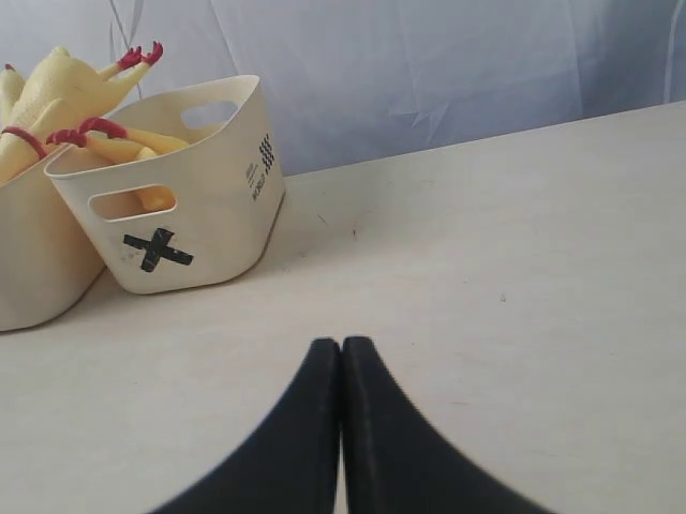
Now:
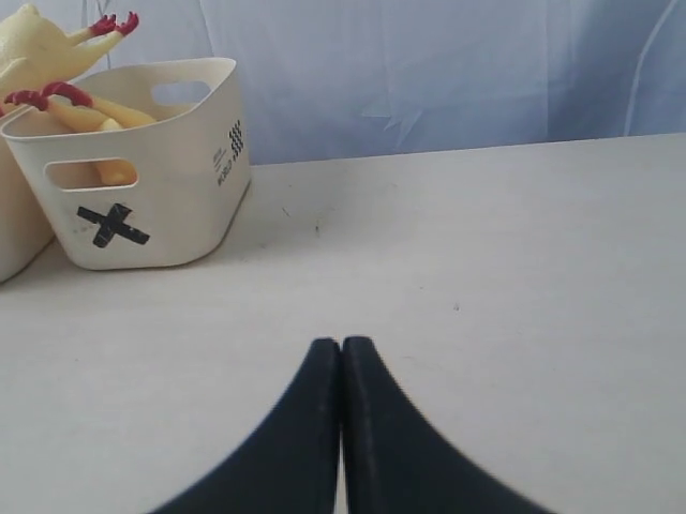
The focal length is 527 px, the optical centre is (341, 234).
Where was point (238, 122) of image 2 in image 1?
[267, 136]
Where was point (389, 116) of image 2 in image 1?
[416, 111]
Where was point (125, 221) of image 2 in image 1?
[169, 244]
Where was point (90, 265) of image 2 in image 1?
[140, 289]
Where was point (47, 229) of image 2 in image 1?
[98, 259]
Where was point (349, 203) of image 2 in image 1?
[384, 204]
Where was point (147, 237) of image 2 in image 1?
[191, 257]
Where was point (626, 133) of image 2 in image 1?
[666, 100]
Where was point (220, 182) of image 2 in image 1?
[255, 197]
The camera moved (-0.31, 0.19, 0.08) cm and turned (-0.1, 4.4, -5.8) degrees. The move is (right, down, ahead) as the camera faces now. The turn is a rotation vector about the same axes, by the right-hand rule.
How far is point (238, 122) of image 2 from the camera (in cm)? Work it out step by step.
In image 1: (267, 136)
Lens distortion: small
Without the rotation = (267, 136) rotated by (0.1, -4.4, 5.8) degrees = (236, 125)
Disparity in y = 125 - 122 = 3 px, too small to triangulate
Depth ≈ 60.1 cm
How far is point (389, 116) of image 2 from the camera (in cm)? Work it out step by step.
In image 1: (416, 111)
Lens distortion: small
Without the rotation = (416, 111) rotated by (0.1, -4.4, 5.8) degrees = (387, 117)
Disparity in x = 387 - 389 = -2 px, too small to triangulate
Depth ≈ 79.8 cm
